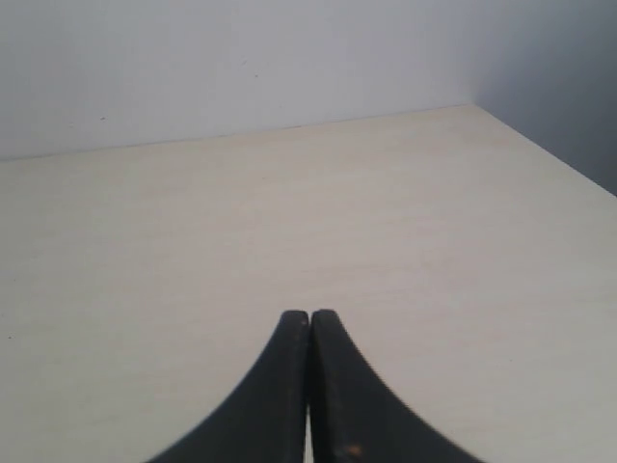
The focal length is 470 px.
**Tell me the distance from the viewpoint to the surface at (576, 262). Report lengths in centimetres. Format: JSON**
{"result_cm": 41.3}

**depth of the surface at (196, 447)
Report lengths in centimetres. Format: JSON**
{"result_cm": 6.4}

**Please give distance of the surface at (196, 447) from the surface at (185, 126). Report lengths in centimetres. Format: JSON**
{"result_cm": 64.2}

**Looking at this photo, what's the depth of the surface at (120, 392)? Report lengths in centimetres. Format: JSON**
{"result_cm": 32.6}

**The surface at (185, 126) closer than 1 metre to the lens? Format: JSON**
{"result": true}

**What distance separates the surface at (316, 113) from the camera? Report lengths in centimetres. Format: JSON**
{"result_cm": 69.1}

